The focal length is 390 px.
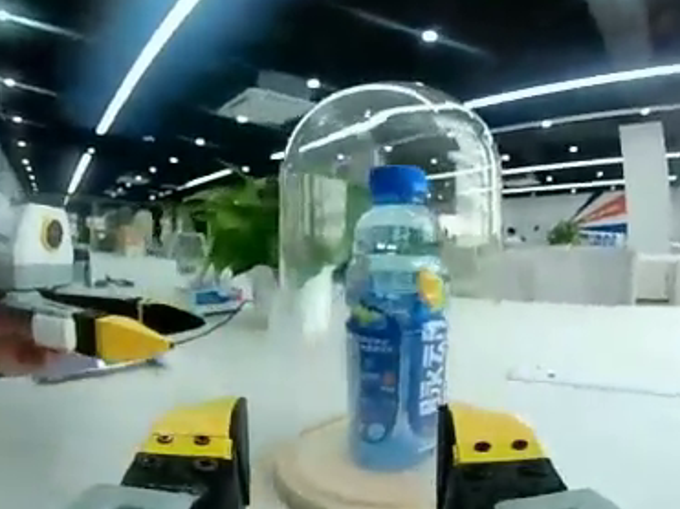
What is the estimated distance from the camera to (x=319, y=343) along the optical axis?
2.117 ft

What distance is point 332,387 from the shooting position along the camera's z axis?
0.443 m

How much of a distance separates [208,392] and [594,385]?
446 millimetres

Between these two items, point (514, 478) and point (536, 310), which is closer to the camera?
point (514, 478)

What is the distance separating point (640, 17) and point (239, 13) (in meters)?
3.614

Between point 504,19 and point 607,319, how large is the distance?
3.022 metres

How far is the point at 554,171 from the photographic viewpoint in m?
4.994

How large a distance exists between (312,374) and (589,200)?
5.566 meters

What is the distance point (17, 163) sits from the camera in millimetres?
4454

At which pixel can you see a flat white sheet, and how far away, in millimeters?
(620, 383), 352 millimeters

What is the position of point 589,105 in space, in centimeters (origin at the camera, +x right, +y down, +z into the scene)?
(312.8, -178.8, 384.8)

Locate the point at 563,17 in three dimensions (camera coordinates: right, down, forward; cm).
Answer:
(195.0, -200.0, 247.0)

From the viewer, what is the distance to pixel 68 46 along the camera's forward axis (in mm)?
2689

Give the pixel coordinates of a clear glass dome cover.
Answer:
(391, 176)

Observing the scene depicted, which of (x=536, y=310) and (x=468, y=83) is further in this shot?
(x=468, y=83)

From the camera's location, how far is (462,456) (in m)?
0.077

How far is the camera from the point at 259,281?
72.0 cm

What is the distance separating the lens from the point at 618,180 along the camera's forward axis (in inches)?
172.79

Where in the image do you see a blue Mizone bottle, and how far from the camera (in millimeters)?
[394,319], 231 millimeters

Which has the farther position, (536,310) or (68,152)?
(68,152)
